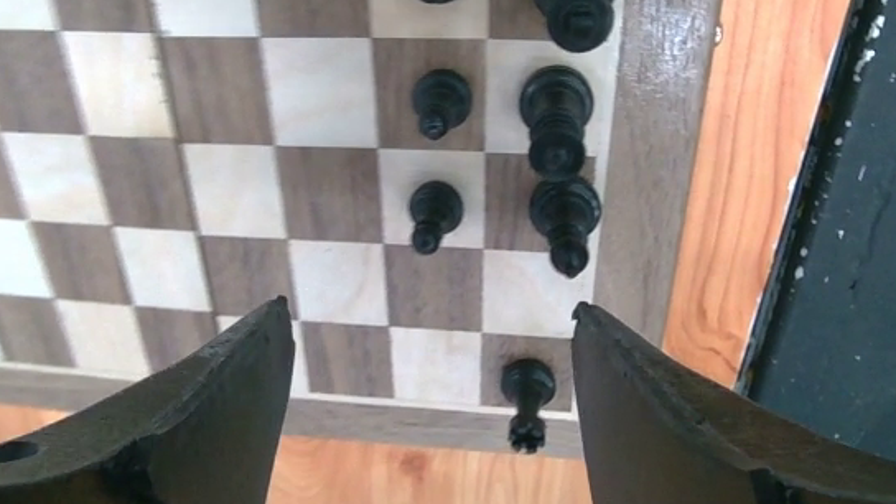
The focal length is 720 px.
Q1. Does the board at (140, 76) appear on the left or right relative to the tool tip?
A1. left

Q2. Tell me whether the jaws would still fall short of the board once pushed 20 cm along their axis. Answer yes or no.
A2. No

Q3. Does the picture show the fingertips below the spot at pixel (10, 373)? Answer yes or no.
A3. No

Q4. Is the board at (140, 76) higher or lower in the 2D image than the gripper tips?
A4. Higher

